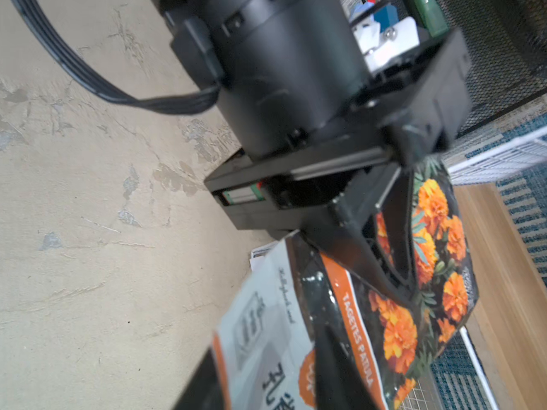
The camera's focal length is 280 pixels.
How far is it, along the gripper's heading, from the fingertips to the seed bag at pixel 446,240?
0.066 meters
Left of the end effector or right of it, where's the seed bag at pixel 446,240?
right
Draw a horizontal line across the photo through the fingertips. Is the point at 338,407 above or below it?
below
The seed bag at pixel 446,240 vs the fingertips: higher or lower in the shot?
higher
